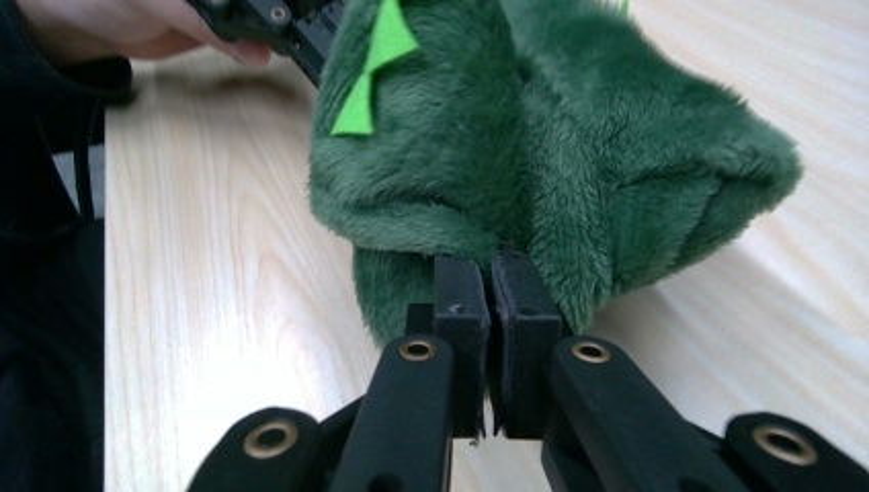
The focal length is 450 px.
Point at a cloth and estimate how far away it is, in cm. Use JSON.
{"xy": [554, 148], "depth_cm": 12.0}
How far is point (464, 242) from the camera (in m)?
0.097
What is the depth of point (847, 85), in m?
0.216
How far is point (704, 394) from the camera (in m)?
0.137
